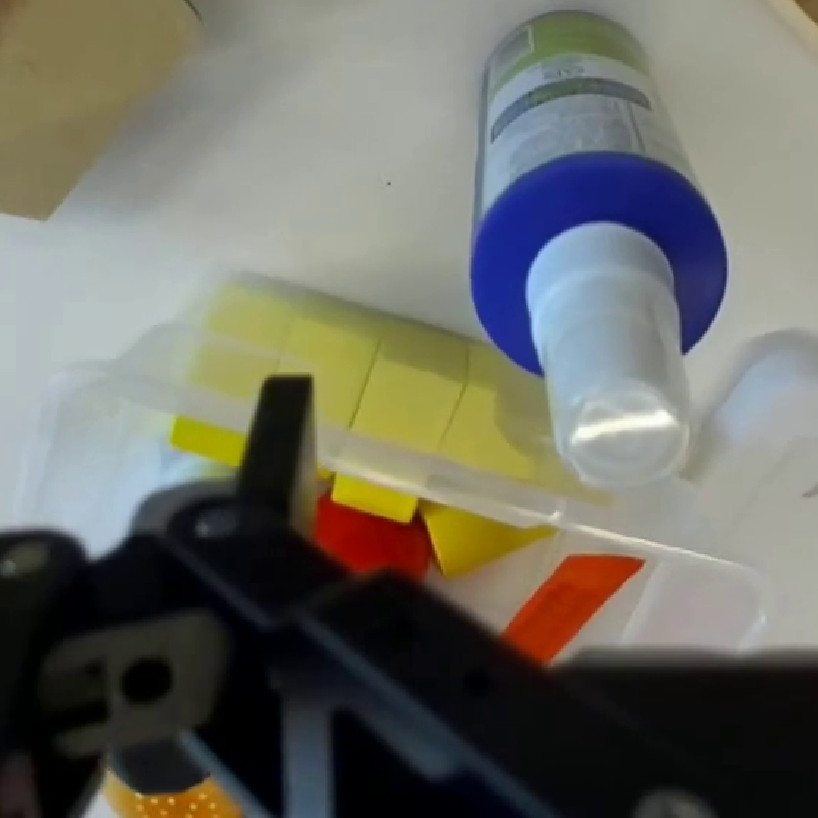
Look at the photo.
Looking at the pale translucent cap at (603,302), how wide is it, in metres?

About 0.024 metres

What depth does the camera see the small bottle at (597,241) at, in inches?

About 7.9 inches

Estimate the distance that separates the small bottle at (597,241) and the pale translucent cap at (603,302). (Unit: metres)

About 0.016 metres

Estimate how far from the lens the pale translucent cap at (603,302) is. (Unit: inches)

About 7.5 inches

